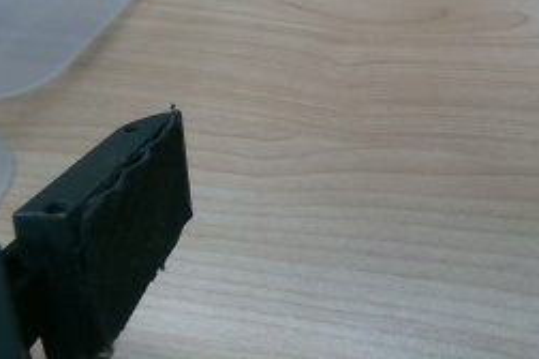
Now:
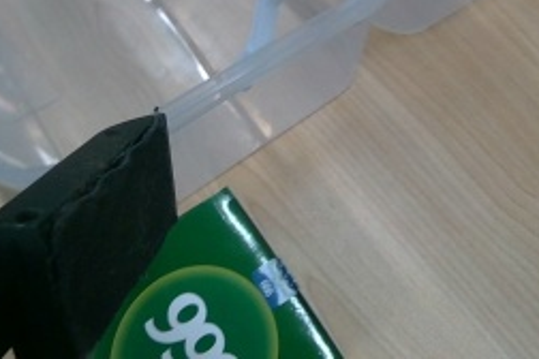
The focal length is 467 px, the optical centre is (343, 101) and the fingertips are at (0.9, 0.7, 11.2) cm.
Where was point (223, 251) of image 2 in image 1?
out of view
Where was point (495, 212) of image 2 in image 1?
[255, 184]
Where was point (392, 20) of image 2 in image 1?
[1, 83]
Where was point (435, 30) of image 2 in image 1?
[94, 64]
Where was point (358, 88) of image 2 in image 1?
[26, 177]
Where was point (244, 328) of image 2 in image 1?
out of view
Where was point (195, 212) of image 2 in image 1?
out of view
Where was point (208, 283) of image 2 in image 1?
out of view
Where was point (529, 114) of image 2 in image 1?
[240, 68]
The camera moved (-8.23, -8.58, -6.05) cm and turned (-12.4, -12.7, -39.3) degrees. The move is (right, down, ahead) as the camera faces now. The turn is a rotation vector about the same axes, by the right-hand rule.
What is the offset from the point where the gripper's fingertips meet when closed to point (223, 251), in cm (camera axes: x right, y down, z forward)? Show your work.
In image 1: out of view, so can't triangulate
Depth by eye ≈ 16.8 cm
Right of the camera = (x − centre x) × depth ÷ focal length = (223 − 343) × 16.8 ÷ 467 = -4.3 cm
Down from the camera = (y − centre y) × depth ÷ focal length = (251 − 101) × 16.8 ÷ 467 = 5.4 cm
From the fingertips = (right, down, depth) − fingertips = (-4.3, 5.4, 16.8) − (0.9, 0.7, 11.2) = (-5.2, 4.7, 5.6) cm
Is that point where the fingertips would close? no
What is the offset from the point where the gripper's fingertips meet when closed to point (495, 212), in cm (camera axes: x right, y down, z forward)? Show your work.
In image 1: (255, 184)
Lens distortion: small
With the camera's turn undone = (255, 184) rotated by (12.4, 12.7, 39.3) degrees = (354, 50)
Disparity in y = 50 − 212 = -162 px
Pixels from centre = 50 − 101 = -51 px
Depth = (focal length × move down − pixels from centre × move ahead) ÷ disparity = (467 × (-8.58) − (-51) × (-6.05)) ÷ (-162) = (-4006.86 − 308.55) ÷ (-162) = -4315.41 ÷ (-162) = 26.6 cm
Right of the camera = (x − centre x) × depth ÷ focal length = (495 − 343) × 26.6 ÷ 467 = 8.7 cm
Down from the camera = (y − centre y) × depth ÷ focal length = (212 − 101) × 26.6 ÷ 467 = 6.3 cm
From the fingertips = (right, down, depth) − fingertips = (8.7, 6.3, 26.6) − (0.9, 0.7, 11.2) = (7.8, 5.6, 15.4) cm
Is that point where the fingertips would close? no
